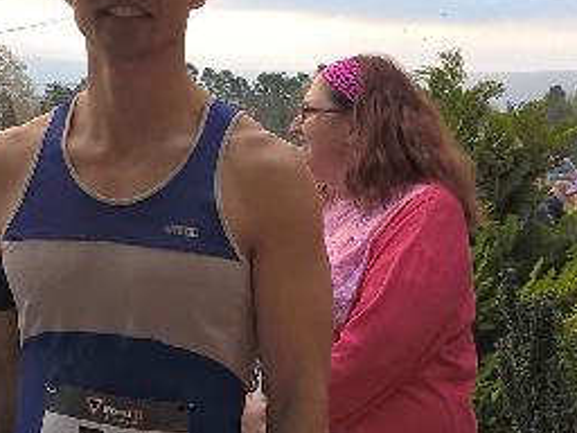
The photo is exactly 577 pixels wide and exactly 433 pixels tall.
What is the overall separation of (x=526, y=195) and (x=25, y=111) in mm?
2080

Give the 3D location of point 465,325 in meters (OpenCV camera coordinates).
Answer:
(0.38, 0.24, 2.96)

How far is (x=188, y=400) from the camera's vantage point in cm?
191

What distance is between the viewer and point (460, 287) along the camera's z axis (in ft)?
9.44

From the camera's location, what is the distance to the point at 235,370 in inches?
76.2

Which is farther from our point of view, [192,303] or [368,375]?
[368,375]

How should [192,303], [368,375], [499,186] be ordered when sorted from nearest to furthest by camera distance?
[192,303], [368,375], [499,186]

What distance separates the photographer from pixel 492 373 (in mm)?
4649

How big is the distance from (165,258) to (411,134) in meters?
1.26

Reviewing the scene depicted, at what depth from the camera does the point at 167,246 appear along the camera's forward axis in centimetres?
187

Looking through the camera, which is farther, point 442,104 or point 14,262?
point 442,104

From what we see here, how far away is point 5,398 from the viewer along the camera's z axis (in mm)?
2162

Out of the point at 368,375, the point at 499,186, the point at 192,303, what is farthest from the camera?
the point at 499,186

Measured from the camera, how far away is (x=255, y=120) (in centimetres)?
205

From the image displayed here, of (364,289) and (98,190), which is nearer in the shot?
(98,190)

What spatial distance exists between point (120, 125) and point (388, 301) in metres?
0.98

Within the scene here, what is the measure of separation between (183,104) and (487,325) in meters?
2.79

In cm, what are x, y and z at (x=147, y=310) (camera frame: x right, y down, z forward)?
(-19, 13, 187)

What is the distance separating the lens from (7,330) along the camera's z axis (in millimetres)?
2143

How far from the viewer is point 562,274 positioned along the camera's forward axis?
4.49 m

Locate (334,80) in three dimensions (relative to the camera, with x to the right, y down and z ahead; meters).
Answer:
(0.10, -0.30, 3.10)

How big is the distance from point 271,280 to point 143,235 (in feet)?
0.62

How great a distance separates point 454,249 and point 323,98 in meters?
0.48
